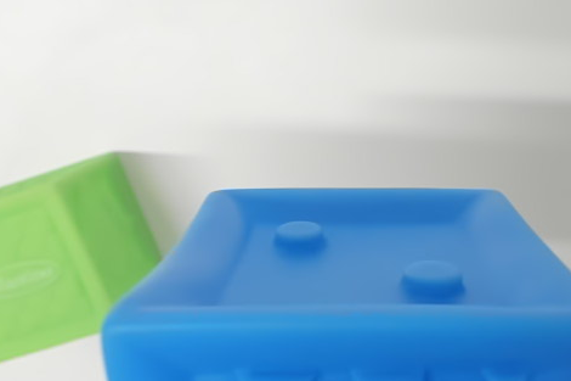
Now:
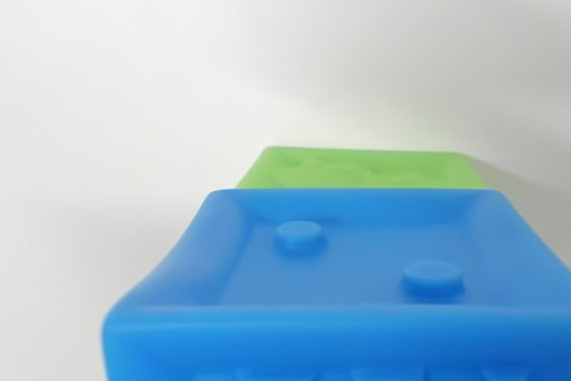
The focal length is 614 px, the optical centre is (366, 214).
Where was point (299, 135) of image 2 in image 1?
[7, 174]
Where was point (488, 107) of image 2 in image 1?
[110, 117]
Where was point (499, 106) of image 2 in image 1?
[116, 114]
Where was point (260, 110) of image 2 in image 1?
out of view
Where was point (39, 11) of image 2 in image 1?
out of view
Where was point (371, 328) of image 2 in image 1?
moved
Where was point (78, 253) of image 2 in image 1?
out of view
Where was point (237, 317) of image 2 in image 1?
on the gripper
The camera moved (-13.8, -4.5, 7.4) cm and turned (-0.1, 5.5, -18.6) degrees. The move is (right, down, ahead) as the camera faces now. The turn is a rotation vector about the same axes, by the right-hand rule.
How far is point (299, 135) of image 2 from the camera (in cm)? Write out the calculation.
In image 1: (7, 174)
Lens distortion: small
With the camera's turn undone = (7, 174) rotated by (0.1, -5.5, 18.6) degrees = (-42, 41)
Disparity in x = -42 - 299 = -341 px
Pixels from centre = -42 - 366 = -408 px
Depth = (focal length * move right - pixels from centre * move ahead) / disparity = (614 * (-13.8) - (-408) * 7.4) / (-341) = (-8473.2 - (-3019.2)) / (-341) = -5454 / (-341) = 16.0 cm
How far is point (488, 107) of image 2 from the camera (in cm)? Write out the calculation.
In image 1: (110, 117)
Lens distortion: small
With the camera's turn undone = (110, 117) rotated by (0.1, -5.5, 18.6) degrees = (86, 22)
Disparity in x = 86 - 488 = -402 px
Pixels from centre = 86 - 366 = -280 px
Depth = (focal length * move right - pixels from centre * move ahead) / disparity = (614 * (-13.8) - (-280) * 7.4) / (-402) = (-8473.2 - (-2072)) / (-402) = -6401.2 / (-402) = 15.9 cm
